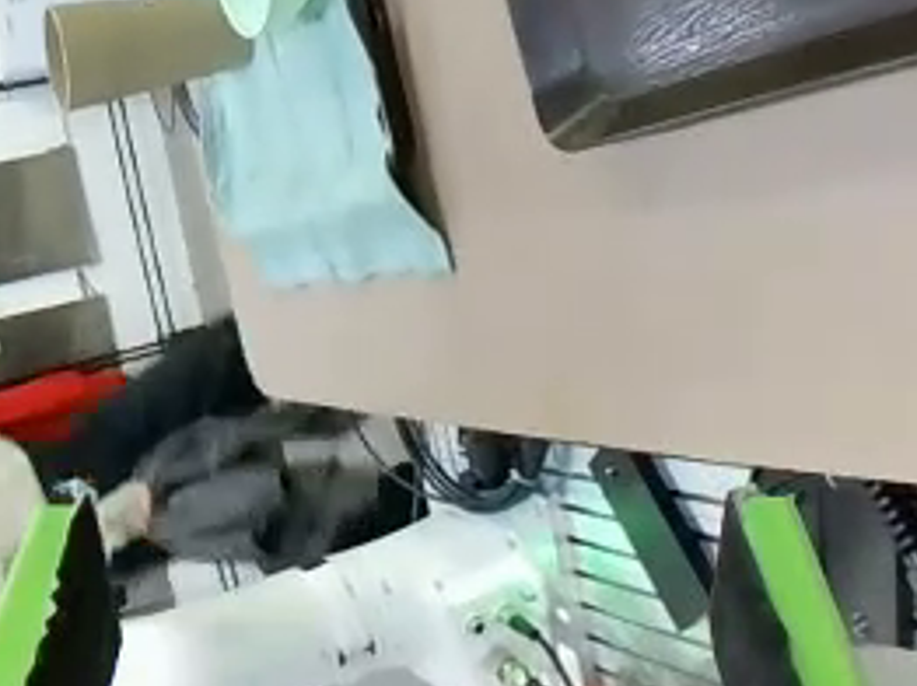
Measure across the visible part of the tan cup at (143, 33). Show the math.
True span ~ 7.2 cm
Edges: (135, 1), (157, 89)
Span in the image = sqrt((157 - 135)**2 + (89 - 1)**2) = 91 px
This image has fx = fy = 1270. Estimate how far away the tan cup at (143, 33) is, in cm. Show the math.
Depth = focal length * true span / span in the image = 1270 * 7.2 / 91 = 100.5 cm
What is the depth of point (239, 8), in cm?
87.9
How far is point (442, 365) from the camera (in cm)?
83.8
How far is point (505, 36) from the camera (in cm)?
68.2
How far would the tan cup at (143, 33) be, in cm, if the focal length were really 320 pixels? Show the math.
Depth = focal length * true span / span in the image = 320 * 7.2 / 91 = 25.3 cm
